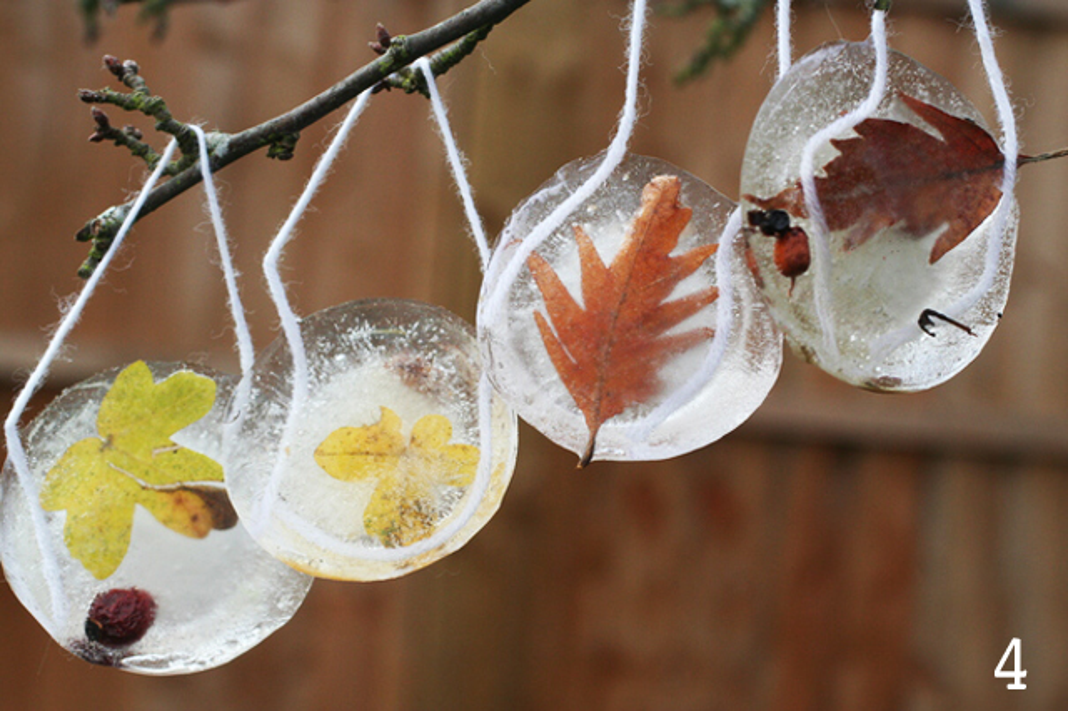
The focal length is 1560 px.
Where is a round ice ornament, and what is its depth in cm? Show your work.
Pixel: (878, 222)
Opposite edges: (835, 45), (918, 389)
Span in the image = √((918 − 835)² + (389 − 45)²) = 354 px
Physical span ≈ 9.6 cm
Depth = focal length × physical span / span in the image = 1560 × 9.6 / 354 = 42.3 cm
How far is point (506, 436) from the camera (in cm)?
47.9
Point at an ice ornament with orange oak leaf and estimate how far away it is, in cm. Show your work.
Pixel: (629, 316)
Opposite edges: (583, 162), (670, 456)
Span in the image = √((670 − 583)² + (456 − 162)²) = 307 px
Physical span ≈ 8.7 cm
Depth = focal length × physical span / span in the image = 1560 × 8.7 / 307 = 44.2 cm
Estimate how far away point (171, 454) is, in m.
0.49
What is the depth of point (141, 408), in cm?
49.1
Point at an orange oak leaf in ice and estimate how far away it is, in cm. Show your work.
Pixel: (624, 309)
Opposite edges: (581, 466), (678, 179)
Span in the image = √((678 − 581)² + (466 − 179)²) = 303 px
Physical span ≈ 8.6 cm
Depth = focal length × physical span / span in the image = 1560 × 8.6 / 303 = 44.3 cm
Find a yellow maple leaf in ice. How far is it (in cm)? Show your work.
Pixel: (137, 469)
Opposite edges: (79, 559), (201, 376)
Span in the image = √((201 − 79)² + (559 − 376)²) = 220 px
Physical span ≈ 6.9 cm
Depth = focal length × physical span / span in the image = 1560 × 6.9 / 220 = 48.9 cm
